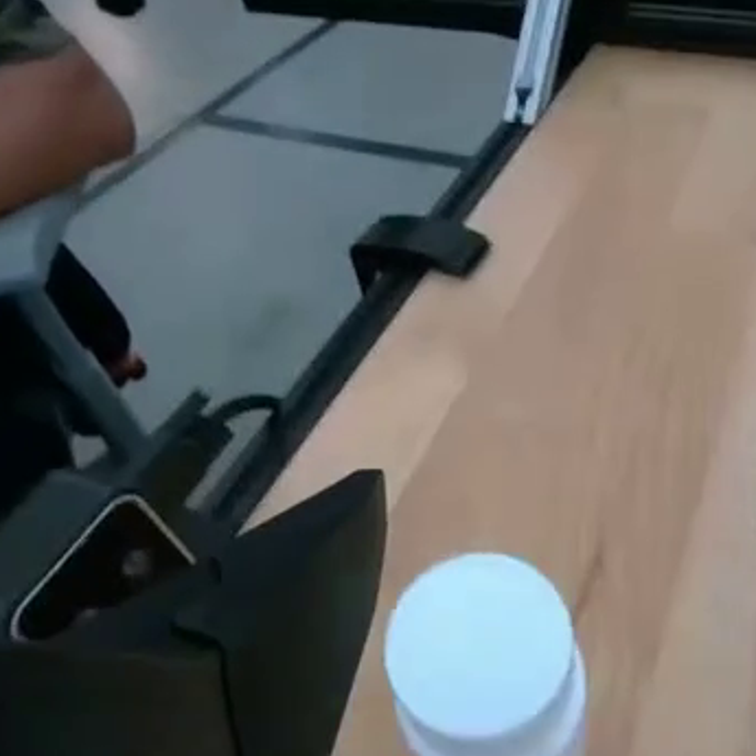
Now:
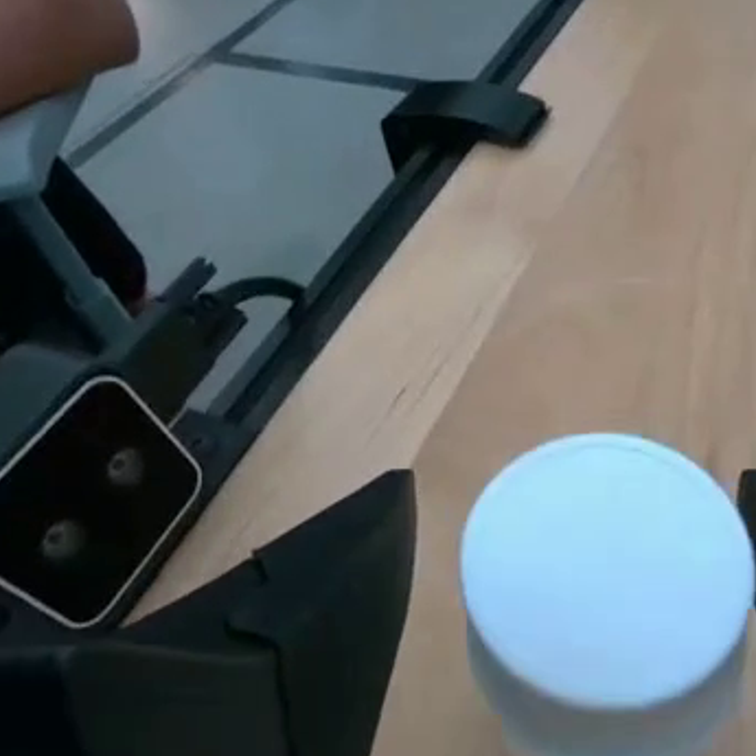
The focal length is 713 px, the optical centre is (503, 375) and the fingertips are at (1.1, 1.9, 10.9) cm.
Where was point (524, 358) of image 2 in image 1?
[457, 469]
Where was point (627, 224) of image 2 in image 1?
[548, 351]
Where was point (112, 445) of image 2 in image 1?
[129, 548]
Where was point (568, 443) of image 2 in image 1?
[473, 559]
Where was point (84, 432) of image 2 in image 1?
[108, 540]
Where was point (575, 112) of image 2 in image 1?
[512, 246]
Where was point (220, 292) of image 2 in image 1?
[213, 415]
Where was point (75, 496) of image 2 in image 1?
[100, 588]
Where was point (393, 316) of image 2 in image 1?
[352, 429]
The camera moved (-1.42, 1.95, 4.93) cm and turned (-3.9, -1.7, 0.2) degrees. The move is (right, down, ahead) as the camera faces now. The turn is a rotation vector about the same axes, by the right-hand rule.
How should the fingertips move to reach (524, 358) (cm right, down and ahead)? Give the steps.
Match in image 1: (457, 469)
Lens distortion: small
Corrected for the turn = (457, 469) rotated by (3.9, 1.7, -0.2) degrees = (479, 420)
Disparity in y = 420 - 358 = 62 px
Pixels from centre = 420 - 375 = 45 px
Depth = (focal length × move down - pixels from centre × move ahead) / disparity = (713 × 1.95 - 45 × 4.93) / 62 = (1390.35 - 221.85) / 62 = 1168.5 / 62 = 18.8 cm
Right of the camera = (x - centre x) × depth / focal length = (524 - 503) × 18.8 / 713 = 0.6 cm
Down from the camera = (y - centre y) × depth / focal length = (358 - 375) × 18.8 / 713 = -0.4 cm
Offset = (right, down, depth) - fingertips = (0.6, -0.4, 18.8) - (1.1, 1.9, 10.9) = (-0.5, -2.3, 7.9) cm
Between the fingers? no
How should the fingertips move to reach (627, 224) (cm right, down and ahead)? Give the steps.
Match in image 1: (548, 351)
Lens distortion: small
Corrected for the turn = (548, 351) rotated by (3.9, 1.7, -0.2) degrees = (569, 302)
Disparity in y = 302 - 224 = 78 px
Pixels from centre = 302 - 375 = -73 px
Depth = (focal length × move down - pixels from centre × move ahead) / disparity = (713 × 1.95 - (-73) × 4.93) / 78 = (1390.35 - (-359.89)) / 78 = 1750.24 / 78 = 22.4 cm
Right of the camera = (x - centre x) × depth / focal length = (627 - 503) × 22.4 / 713 = 3.9 cm
Down from the camera = (y - centre y) × depth / focal length = (224 - 375) × 22.4 / 713 = -4.7 cm
Offset = (right, down, depth) - fingertips = (3.9, -4.7, 22.4) - (1.1, 1.9, 10.9) = (2.8, -6.6, 11.5) cm
Between the fingers? no
